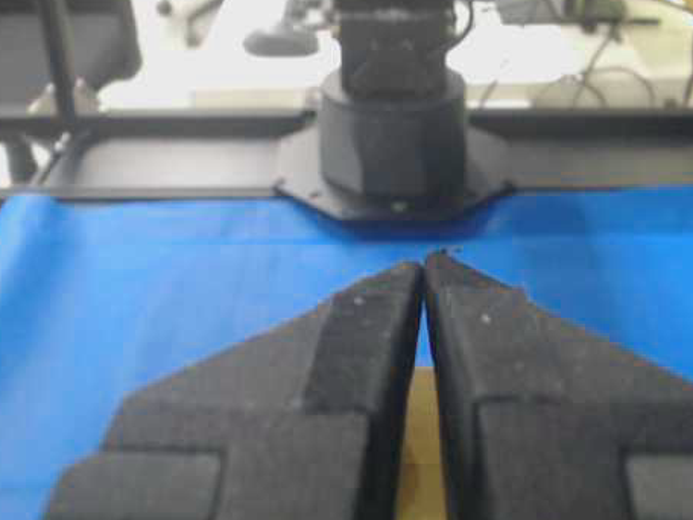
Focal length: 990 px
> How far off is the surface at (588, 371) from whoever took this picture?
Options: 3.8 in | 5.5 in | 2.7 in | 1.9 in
3.8 in
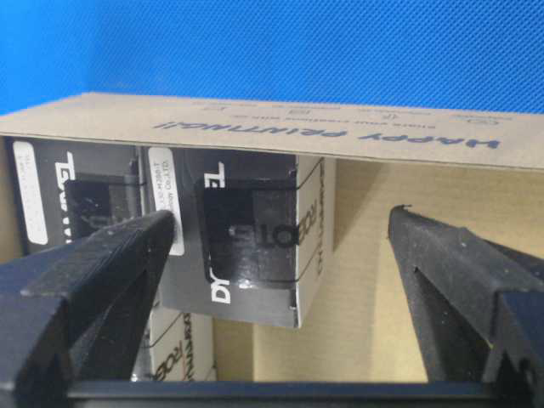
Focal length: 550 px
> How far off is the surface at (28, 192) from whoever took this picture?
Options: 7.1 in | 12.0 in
7.1 in
